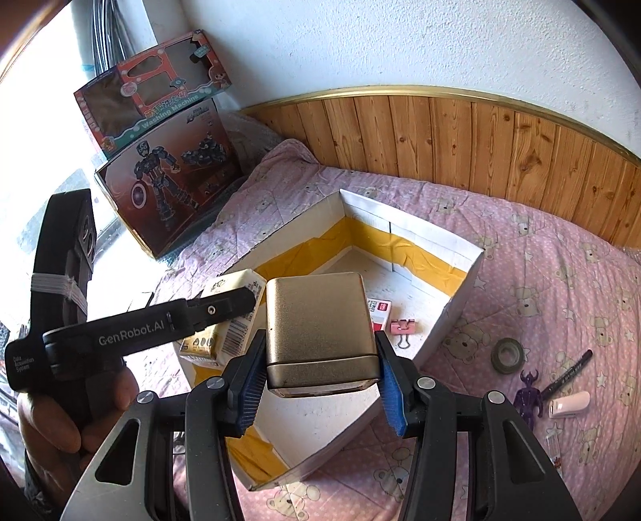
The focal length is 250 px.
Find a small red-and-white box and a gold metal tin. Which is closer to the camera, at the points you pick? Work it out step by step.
Small red-and-white box: at (379, 315), depth ≈ 31.5 cm
Gold metal tin: at (321, 329), depth ≈ 9.9 cm
Depths: 9.9 < 31.5
Answer: gold metal tin
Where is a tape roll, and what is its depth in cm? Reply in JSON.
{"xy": [507, 355], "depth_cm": 23.4}
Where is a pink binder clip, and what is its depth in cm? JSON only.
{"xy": [403, 329], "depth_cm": 30.2}
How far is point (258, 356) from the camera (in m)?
0.09
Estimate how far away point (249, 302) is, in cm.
16.6
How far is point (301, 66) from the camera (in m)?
0.47
